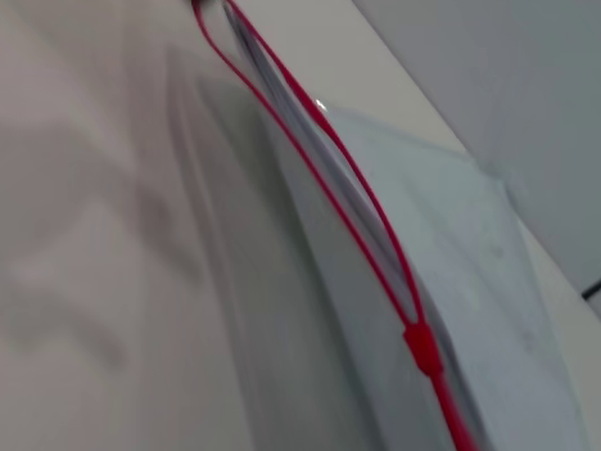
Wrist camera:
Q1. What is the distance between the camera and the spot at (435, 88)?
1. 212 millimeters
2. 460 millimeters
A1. 2

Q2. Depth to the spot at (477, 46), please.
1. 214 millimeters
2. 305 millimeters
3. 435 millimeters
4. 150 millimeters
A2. 3

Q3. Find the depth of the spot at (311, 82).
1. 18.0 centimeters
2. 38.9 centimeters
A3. 2

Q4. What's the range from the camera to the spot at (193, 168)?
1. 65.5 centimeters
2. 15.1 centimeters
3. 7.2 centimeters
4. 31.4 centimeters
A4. 4

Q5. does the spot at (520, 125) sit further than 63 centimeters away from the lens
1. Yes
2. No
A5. 2

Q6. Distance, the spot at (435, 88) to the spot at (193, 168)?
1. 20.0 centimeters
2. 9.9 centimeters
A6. 1

